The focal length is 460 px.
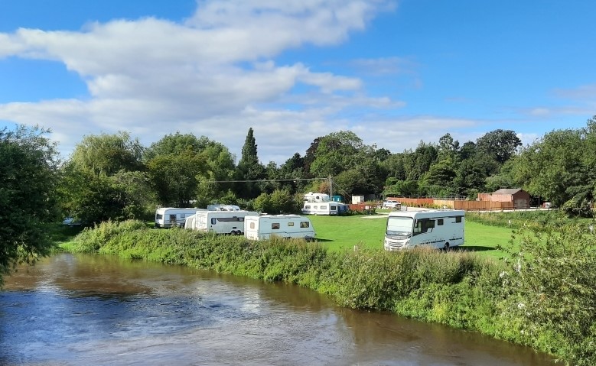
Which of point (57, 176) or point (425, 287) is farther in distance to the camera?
point (57, 176)

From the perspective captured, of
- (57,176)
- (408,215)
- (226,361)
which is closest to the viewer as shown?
(226,361)

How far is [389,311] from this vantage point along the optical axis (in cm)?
1844

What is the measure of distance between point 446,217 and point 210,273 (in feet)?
49.5

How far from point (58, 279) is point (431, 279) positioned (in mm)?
20015

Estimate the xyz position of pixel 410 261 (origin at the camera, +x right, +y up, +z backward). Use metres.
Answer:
(4.68, -3.28, -19.09)

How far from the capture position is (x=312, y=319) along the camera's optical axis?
57.8 feet

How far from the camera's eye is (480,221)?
2218 inches

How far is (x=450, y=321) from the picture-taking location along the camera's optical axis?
16.6 meters

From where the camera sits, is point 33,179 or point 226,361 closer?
point 226,361

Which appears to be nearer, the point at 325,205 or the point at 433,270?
the point at 433,270

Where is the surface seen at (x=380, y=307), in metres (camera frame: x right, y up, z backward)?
(3.36, -5.07, -18.64)

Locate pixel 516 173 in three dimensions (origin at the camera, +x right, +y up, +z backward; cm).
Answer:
(3686, 155, -7725)

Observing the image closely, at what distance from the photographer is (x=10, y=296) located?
20.8 metres

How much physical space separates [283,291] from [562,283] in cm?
1514

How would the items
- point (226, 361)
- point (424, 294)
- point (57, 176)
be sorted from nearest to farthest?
point (226, 361)
point (424, 294)
point (57, 176)

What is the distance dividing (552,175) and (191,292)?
2306 inches

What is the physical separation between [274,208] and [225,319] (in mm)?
49869

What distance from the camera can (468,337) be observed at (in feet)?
51.2

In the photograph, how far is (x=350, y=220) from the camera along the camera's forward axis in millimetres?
59469

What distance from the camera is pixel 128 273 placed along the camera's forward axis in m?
27.6

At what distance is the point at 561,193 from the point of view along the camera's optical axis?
213ft

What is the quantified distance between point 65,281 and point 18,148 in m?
9.58
